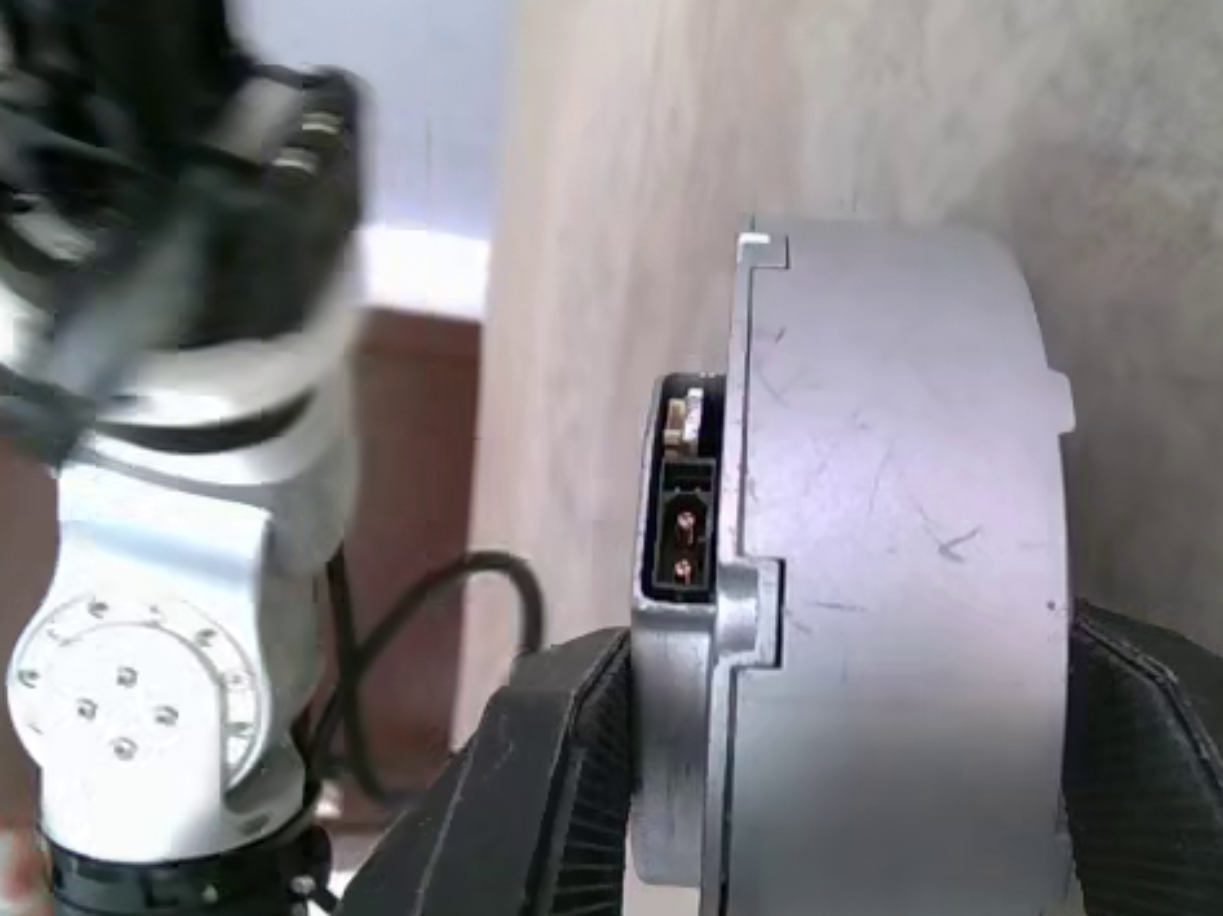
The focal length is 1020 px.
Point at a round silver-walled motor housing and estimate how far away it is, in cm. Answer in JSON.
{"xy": [851, 710], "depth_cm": 8.0}
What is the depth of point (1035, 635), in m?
0.08
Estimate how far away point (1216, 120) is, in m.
0.11
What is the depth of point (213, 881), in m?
0.24
